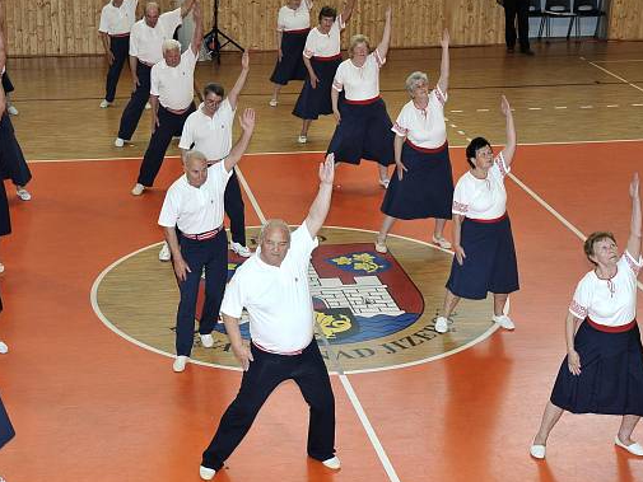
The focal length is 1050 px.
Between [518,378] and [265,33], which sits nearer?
[518,378]

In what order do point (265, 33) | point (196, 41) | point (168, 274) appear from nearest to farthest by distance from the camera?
point (168, 274) < point (196, 41) < point (265, 33)

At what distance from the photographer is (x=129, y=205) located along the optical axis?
13216mm

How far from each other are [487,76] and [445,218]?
9.87m

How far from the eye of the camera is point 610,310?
7.52 meters

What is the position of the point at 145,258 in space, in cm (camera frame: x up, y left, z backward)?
(-20, 194, -1147)

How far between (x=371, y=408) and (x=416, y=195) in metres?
3.53

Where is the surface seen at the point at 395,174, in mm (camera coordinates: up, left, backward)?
(728, -809, -11524)

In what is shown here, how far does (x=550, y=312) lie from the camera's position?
410 inches

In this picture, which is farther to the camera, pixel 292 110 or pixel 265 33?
pixel 265 33

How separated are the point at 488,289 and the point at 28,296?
4.57 metres

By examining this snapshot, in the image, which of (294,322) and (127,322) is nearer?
(294,322)

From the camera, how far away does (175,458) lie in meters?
7.81

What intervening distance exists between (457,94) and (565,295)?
9.06 meters

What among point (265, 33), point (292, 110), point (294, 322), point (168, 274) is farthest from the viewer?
point (265, 33)

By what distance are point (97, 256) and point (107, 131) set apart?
5.49 metres

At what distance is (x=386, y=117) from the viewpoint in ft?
44.0

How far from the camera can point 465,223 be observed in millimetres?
9552

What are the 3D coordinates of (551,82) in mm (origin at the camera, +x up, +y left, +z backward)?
(3100, -4476, -20525)

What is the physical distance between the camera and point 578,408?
774 centimetres

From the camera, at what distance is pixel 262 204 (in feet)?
43.4

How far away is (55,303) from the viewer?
10.3 meters

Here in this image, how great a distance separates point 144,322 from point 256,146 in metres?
6.21
